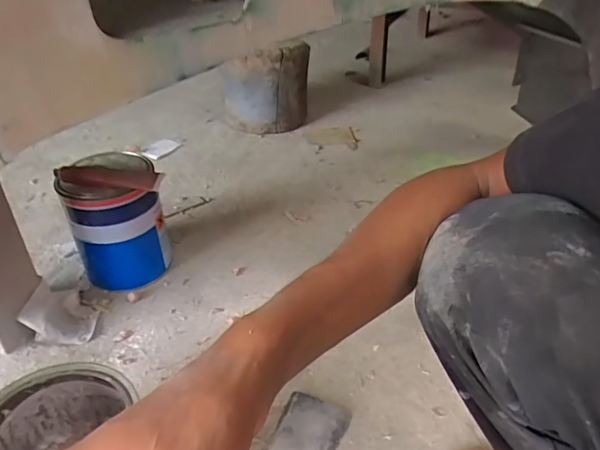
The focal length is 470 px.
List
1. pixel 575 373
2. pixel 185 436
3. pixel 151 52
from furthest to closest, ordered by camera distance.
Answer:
pixel 151 52, pixel 575 373, pixel 185 436

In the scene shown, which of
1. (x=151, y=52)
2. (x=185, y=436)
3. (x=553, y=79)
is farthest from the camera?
(x=553, y=79)

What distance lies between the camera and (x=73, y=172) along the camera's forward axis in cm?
77.3

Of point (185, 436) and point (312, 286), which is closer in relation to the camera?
point (185, 436)

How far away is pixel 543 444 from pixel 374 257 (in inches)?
6.47

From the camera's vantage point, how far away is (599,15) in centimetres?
98.2

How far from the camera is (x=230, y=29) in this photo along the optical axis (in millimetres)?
425

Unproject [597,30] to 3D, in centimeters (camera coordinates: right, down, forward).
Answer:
(63.7, -41.6, 101.4)

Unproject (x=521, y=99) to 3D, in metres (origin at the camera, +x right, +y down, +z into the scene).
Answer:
(0.597, -0.339, 1.280)

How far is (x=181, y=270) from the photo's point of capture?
3.046 feet

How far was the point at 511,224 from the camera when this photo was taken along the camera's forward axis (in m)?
0.265

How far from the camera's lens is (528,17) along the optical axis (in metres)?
1.008

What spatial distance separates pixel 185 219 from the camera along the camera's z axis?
3.559 feet

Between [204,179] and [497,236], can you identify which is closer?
[497,236]

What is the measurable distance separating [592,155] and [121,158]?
0.788 metres

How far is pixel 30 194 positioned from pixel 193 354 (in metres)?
0.809

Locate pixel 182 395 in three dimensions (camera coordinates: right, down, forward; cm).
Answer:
(-4.9, 7.1, 19.6)

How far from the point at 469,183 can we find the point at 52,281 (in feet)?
2.815

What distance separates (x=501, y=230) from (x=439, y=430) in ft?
1.618

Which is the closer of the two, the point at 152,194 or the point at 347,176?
the point at 152,194

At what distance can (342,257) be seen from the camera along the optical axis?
279 millimetres

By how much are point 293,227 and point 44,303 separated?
0.507 metres

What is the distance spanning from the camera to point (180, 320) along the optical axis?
0.836 meters
